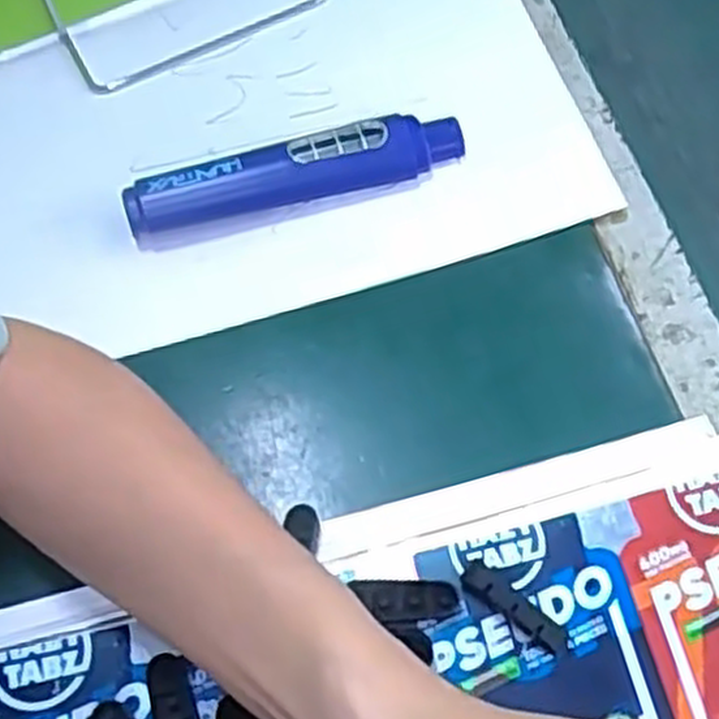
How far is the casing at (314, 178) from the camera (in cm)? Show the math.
Edges: (124, 208), (462, 135)
Actual size ≈ 17.7 cm
Size in the image = √((462 - 124)² + (208 - 135)²) = 346 px
Focal length ≈ 930 px
Depth = focal length · actual size / size in the image = 930 · 17.7 / 346 = 47.6 cm
